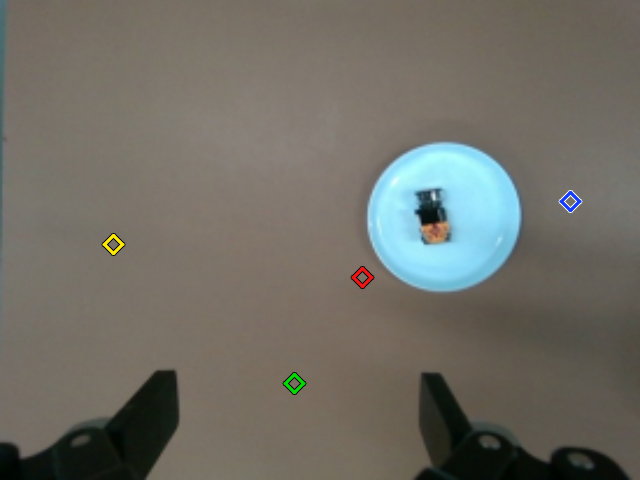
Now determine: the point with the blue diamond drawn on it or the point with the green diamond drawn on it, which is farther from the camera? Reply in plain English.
The point with the green diamond drawn on it lies farther out.
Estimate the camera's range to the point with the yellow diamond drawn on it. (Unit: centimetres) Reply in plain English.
About 62.2 centimeters from the camera.
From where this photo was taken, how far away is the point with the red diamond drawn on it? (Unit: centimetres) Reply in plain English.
56.1 centimeters, roughly.
